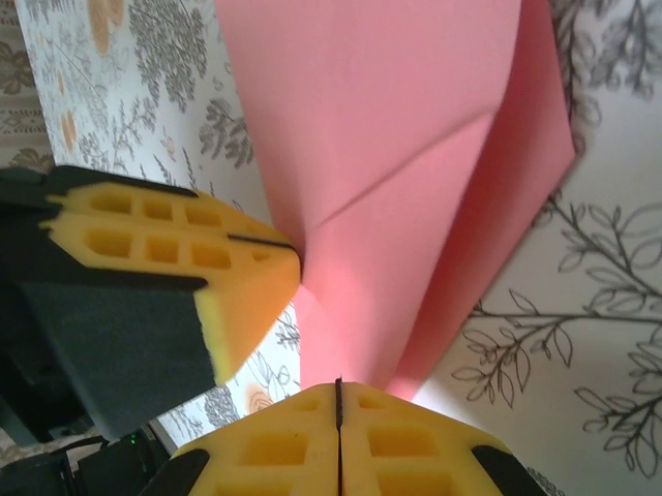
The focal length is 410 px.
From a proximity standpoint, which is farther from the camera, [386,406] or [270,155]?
[270,155]

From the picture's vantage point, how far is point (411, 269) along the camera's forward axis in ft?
0.299

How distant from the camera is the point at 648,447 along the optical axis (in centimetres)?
6.4

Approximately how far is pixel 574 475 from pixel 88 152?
39.3 cm

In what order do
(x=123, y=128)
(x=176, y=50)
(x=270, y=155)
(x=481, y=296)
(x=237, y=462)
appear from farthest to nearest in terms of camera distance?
(x=123, y=128) → (x=176, y=50) → (x=270, y=155) → (x=481, y=296) → (x=237, y=462)

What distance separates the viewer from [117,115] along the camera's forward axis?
9.92 inches

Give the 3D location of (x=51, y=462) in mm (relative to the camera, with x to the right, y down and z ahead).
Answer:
(-264, 201, 373)

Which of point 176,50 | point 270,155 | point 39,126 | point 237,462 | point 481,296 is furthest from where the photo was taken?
point 39,126

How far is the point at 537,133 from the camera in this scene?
0.065m

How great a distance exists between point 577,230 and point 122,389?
10.5 cm

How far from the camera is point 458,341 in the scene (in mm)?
88

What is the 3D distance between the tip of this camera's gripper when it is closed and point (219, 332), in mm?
33

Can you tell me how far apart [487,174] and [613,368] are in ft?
0.126

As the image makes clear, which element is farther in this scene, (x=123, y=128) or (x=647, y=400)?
(x=123, y=128)

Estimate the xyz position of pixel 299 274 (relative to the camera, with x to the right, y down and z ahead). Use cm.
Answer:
(-1.1, 0.8, 12.6)

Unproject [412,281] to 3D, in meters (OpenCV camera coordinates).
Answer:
(0.018, 0.008, 0.092)

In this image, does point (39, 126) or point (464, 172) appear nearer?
point (464, 172)

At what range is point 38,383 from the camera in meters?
0.102

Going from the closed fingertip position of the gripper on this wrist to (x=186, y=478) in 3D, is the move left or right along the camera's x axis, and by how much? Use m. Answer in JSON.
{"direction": "left", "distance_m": 0.022}

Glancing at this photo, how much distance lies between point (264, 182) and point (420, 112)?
6.6 centimetres

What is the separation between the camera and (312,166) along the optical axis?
0.369ft

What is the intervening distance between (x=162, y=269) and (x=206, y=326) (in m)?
0.017

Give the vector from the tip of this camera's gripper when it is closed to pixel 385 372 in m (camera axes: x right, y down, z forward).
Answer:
(0.012, -0.003, 0.012)

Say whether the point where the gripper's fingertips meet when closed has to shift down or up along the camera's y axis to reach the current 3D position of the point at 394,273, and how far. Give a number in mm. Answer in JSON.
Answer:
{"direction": "up", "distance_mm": 30}

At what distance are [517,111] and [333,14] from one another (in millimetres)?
52

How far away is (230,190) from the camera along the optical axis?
0.156 m

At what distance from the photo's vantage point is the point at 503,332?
79 mm
